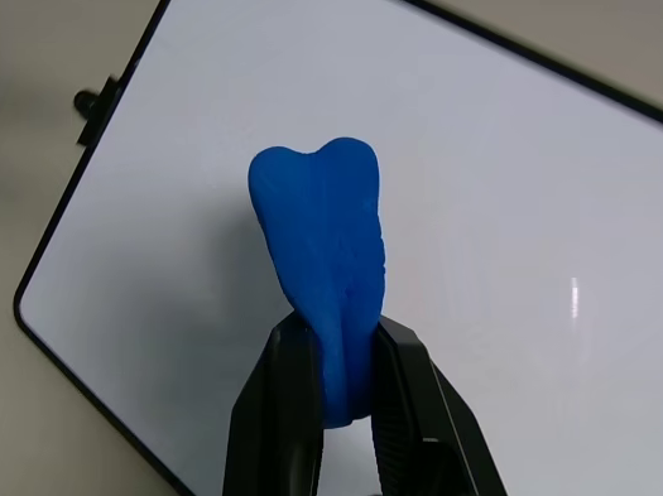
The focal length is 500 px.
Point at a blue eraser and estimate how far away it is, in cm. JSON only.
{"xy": [316, 200], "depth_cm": 11.6}
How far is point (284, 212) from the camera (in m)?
0.114
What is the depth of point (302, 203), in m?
0.115
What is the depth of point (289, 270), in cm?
11.2
